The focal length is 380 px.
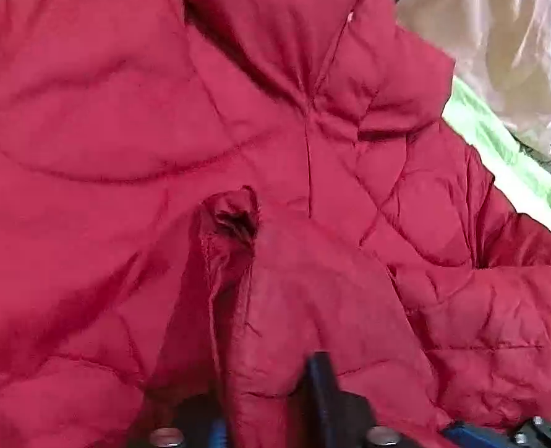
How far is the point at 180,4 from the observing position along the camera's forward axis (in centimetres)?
19.6

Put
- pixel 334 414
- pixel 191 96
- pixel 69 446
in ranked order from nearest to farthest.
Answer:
pixel 334 414 < pixel 69 446 < pixel 191 96

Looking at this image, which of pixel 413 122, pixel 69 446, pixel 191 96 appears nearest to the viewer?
pixel 69 446

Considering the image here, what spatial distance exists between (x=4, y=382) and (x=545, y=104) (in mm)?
785

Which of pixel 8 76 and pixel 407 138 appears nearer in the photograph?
pixel 8 76

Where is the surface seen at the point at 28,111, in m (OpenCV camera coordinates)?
(-0.102, -0.050, 0.133)

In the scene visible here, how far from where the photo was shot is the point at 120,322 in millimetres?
139

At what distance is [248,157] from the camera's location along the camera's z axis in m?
0.207

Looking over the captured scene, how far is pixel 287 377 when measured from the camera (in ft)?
0.341

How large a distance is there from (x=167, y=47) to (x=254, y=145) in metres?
0.073

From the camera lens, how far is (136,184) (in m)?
0.159

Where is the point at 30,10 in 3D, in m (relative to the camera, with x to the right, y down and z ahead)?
(-0.121, -0.111, 0.143)

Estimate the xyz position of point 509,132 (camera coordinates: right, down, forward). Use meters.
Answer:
(0.409, -0.170, 0.576)

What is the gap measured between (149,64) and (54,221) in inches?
3.68

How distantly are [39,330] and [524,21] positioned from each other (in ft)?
1.993

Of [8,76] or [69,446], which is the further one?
[8,76]

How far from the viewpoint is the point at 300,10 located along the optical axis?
0.211m

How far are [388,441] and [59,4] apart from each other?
0.744ft

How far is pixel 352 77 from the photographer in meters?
0.250

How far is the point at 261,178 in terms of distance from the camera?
208 mm

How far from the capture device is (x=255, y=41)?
0.213 m

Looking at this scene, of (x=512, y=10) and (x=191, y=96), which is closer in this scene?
(x=191, y=96)

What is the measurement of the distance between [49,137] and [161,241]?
0.215ft
